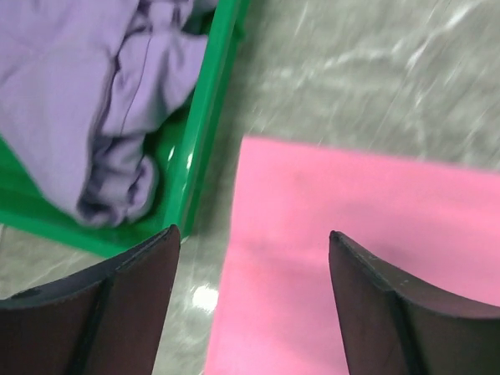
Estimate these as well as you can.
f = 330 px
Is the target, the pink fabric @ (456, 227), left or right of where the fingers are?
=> right
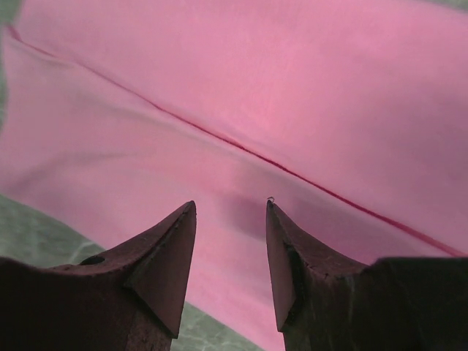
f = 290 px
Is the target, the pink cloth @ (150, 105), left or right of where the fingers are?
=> left
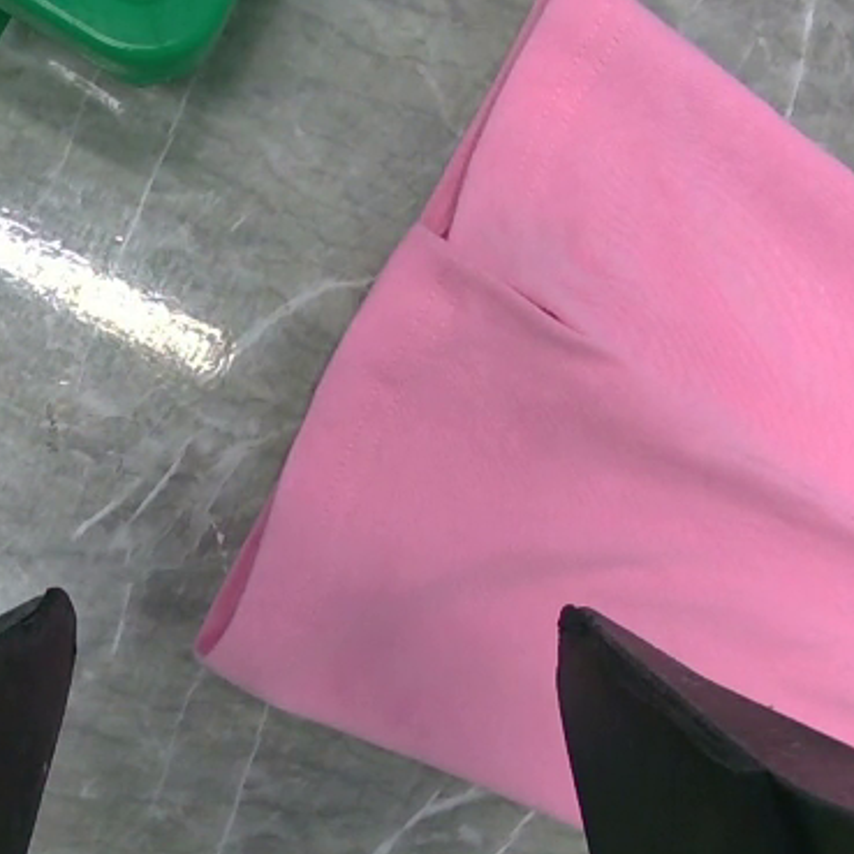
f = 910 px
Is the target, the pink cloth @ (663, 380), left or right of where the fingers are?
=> right
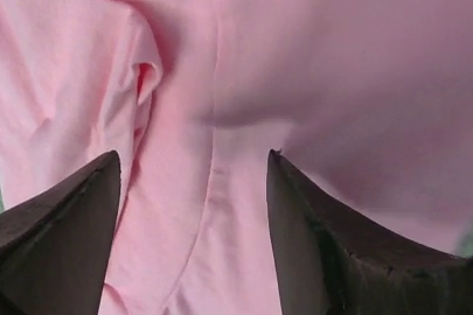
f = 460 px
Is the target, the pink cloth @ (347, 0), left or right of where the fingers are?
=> right
